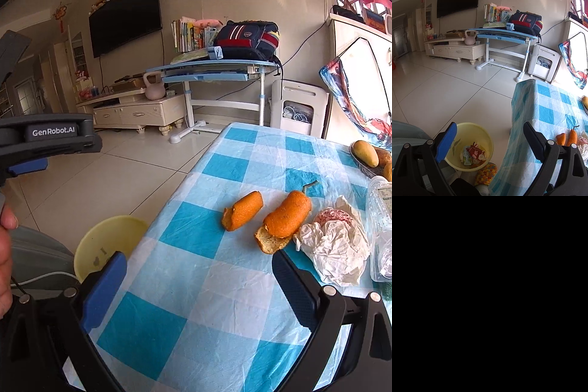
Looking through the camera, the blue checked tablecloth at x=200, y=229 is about 17.7 cm away.
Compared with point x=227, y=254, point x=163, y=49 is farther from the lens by 113.4 cm.
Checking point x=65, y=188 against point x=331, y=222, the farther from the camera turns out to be point x=65, y=188.
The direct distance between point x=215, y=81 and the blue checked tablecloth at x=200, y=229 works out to 148.1 cm.
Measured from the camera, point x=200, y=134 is 140.7 cm away.
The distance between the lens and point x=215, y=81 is 129.7 cm.
